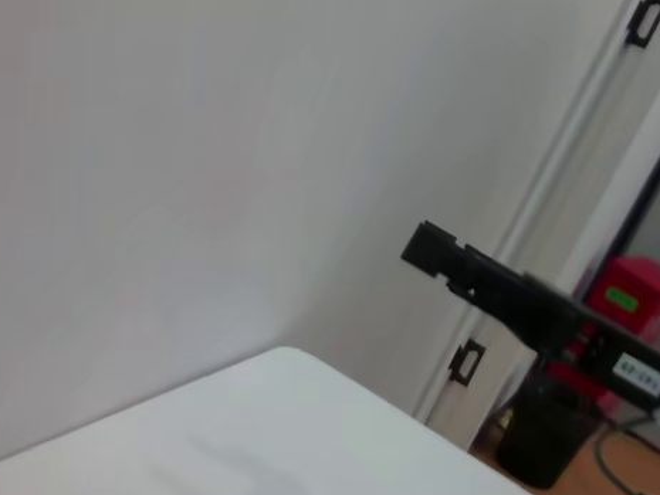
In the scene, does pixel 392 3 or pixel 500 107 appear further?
pixel 500 107

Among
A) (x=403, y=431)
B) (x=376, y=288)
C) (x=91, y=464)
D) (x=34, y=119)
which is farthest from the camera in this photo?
(x=376, y=288)

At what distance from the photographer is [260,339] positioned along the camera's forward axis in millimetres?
686

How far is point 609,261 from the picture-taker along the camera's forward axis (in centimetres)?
283.6

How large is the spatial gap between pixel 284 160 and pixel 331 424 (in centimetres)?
20.5

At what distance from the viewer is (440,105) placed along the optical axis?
0.78 m

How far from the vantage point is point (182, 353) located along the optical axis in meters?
0.59

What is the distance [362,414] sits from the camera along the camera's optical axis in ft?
2.23

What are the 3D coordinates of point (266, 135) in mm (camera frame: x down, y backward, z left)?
(-70, -537, 40)

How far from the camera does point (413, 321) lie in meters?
1.08

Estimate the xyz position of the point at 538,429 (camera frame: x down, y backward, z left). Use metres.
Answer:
(0.492, -2.385, -0.562)

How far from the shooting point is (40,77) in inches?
13.99

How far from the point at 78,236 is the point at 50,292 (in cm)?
3.2

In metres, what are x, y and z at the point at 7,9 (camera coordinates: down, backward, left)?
(-0.091, -0.326, 0.123)

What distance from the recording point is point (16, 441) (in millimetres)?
466

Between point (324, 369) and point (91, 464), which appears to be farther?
point (324, 369)

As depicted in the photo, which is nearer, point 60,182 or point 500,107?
point 60,182

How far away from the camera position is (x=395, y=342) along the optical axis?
3.455 ft

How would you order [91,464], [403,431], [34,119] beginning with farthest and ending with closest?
[403,431], [91,464], [34,119]

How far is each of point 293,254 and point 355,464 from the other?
0.529ft

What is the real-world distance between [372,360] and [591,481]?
5.597ft

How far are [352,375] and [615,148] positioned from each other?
123.1 cm

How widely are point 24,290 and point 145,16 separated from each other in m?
0.14
